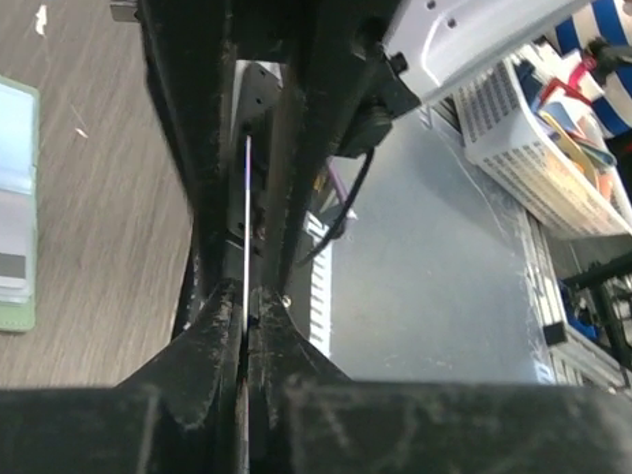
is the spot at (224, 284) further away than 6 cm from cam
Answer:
yep
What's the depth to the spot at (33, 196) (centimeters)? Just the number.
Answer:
32
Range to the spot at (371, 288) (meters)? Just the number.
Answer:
0.54
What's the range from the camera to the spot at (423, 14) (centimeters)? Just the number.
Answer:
37
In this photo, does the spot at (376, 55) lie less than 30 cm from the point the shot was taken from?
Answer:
yep
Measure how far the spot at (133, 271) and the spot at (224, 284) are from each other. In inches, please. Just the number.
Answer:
9
